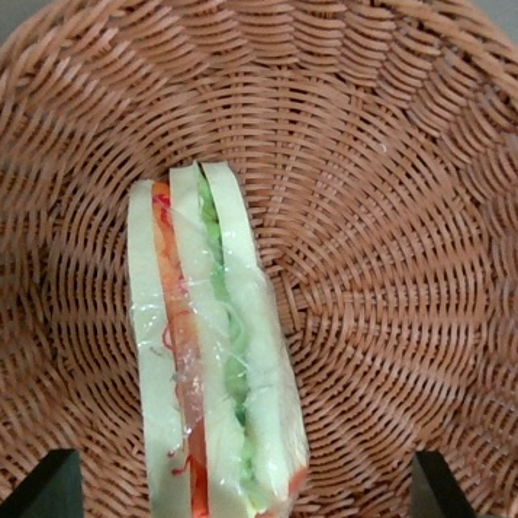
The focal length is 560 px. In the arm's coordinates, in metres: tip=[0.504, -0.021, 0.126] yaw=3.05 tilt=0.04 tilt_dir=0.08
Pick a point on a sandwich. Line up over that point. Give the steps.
Sandwich: pixel (211, 359)
Going straight down, the gripper lands at: (254, 445)
Gap right in the image ≈ -0.016 m
Gap up in the image ≈ 0.022 m
Image right, in the arm's axes = (cos(yaw), sin(yaw)) = (cos(3.05), sin(3.05)) = (-0.996, 0.091)
Image up, in the arm's axes = (-sin(yaw), cos(yaw)) = (-0.091, -0.996)
Move = gap right × image right + gap up × image up = -0.016 × (-0.996, 0.091) + 0.022 × (-0.091, -0.996) = (0.014, -0.023) m
Target = tip + move = (0.504, -0.021) + (0.014, -0.023) = (0.518, -0.044) m
Distance to move = √(0.014² + (-0.023)²) = 0.027 m
Already lined up (within 0.02 m)? 0.027 ≥ 0.02, so no
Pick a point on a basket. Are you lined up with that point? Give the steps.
Basket: pixel (434, 288)
Going straight down, the gripper lands at: (254, 445)
Gap right in the image ≈ 0.075 m
Gap up in the image ≈ 0.030 m
Image right, in the arm's axes = (cos(yaw), sin(yaw)) = (cos(3.05), sin(3.05)) = (-0.996, 0.091)
Image up, in the arm's axes = (-sin(yaw), cos(yaw)) = (-0.091, -0.996)
Move = gap right × image right + gap up × image up = 0.075 × (-0.996, 0.091) + 0.030 × (-0.091, -0.996) = (-0.077, -0.023) m
Target = tip + move = (0.504, -0.021) + (-0.077, -0.023) = (0.427, -0.044) m
Distance to move = √((-0.077)² + (-0.023)²) = 0.080 m
Lined up (within 0.02 m)? 0.080 ≥ 0.02, so no
